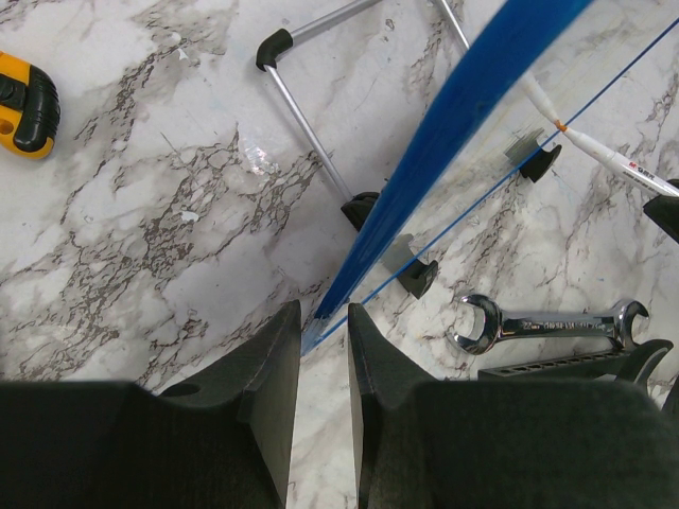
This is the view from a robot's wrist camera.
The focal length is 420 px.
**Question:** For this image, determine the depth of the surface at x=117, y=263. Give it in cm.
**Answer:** 20 cm

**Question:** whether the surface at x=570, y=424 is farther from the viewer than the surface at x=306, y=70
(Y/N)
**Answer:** N

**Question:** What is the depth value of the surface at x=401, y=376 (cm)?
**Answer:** 8 cm

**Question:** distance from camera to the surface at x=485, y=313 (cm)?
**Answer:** 29 cm

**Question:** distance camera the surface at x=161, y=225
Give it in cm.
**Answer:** 21 cm

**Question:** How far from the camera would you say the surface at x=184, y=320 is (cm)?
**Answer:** 21 cm

